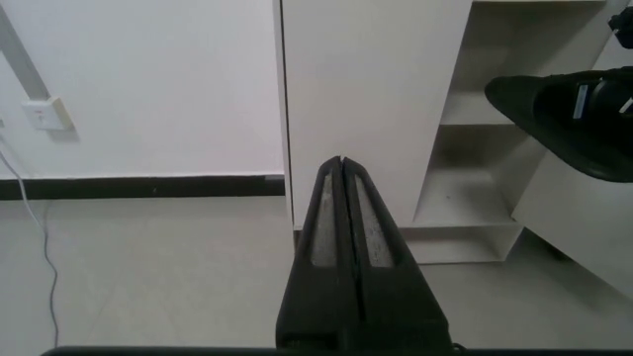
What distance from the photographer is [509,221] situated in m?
0.697

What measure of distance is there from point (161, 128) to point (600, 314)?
1131 millimetres

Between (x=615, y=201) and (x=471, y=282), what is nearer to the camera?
(x=615, y=201)

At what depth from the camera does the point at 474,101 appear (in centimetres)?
55.9

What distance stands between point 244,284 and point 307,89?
0.479 metres

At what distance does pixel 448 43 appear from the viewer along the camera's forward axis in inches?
17.97

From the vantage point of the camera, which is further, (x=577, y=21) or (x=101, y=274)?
(x=101, y=274)

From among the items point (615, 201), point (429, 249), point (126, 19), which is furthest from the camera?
point (429, 249)

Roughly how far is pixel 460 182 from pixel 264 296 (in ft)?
1.778

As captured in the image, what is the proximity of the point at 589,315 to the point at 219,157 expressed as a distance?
97.1 cm

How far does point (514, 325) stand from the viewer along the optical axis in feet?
2.281

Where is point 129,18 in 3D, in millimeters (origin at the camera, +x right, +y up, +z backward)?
(-382, 340, -664)

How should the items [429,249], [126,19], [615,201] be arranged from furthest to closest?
[429,249], [126,19], [615,201]

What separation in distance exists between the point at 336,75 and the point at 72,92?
2.149 ft

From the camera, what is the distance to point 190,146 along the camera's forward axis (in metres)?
0.843

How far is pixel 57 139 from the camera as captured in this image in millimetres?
813

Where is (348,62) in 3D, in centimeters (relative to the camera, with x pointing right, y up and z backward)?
(5.2, 17.3, -46.9)

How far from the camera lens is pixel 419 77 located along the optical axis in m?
0.487

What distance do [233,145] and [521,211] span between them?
27.37 inches

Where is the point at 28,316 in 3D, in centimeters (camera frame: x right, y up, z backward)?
(-60.0, -28.6, -67.4)

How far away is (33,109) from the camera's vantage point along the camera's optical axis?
73.8cm

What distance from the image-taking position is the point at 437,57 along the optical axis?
46.9 centimetres
